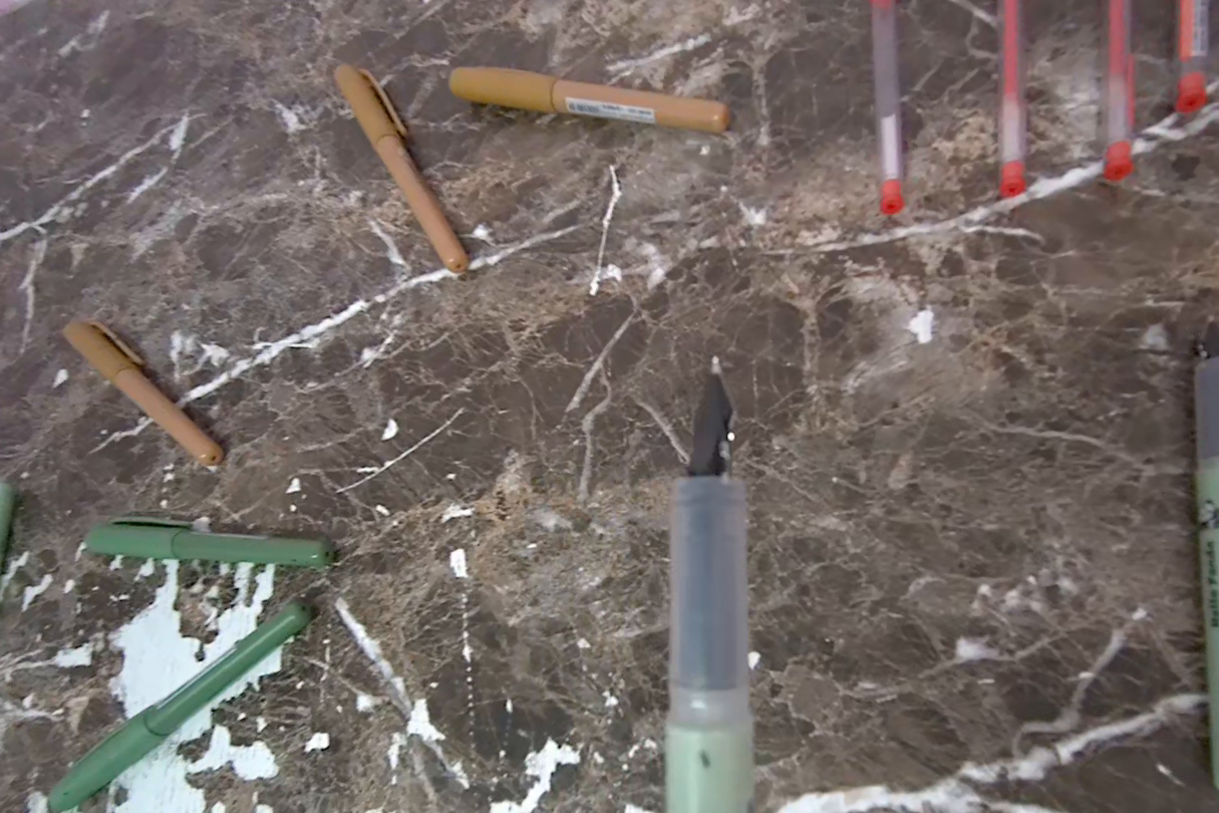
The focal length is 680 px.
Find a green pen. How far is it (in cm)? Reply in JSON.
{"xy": [149, 727], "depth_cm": 27.7}
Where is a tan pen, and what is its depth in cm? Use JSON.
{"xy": [357, 83], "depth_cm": 32.7}
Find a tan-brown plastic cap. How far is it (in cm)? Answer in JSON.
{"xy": [498, 87], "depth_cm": 29.8}
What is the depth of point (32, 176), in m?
0.419
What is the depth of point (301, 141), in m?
0.348
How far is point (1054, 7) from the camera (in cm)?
23.9
